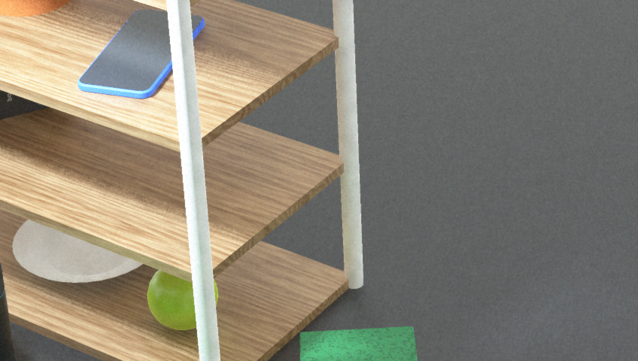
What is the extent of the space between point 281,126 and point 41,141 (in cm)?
39.4

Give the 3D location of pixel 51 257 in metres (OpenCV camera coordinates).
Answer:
(-0.288, 0.083, 2.233)

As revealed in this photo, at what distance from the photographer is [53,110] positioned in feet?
7.274

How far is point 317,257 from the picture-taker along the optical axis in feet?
7.343

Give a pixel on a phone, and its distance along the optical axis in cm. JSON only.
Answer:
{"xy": [135, 57], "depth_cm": 199.1}

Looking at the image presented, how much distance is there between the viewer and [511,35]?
263.5 centimetres

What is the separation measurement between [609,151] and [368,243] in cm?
32.9

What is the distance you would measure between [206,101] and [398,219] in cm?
42.7

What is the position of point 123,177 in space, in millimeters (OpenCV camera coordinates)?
(-198, -3, 2097)

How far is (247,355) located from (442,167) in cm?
41.5

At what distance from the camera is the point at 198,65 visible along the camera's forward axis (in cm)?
198.9

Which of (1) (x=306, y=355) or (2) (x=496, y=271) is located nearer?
(1) (x=306, y=355)

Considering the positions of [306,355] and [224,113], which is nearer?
[224,113]

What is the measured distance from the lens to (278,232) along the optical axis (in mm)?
2282

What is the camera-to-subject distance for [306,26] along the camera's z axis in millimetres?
2046

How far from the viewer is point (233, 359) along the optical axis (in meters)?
2.075

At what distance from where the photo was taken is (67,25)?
6.791 ft

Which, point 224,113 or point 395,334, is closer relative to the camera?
point 224,113
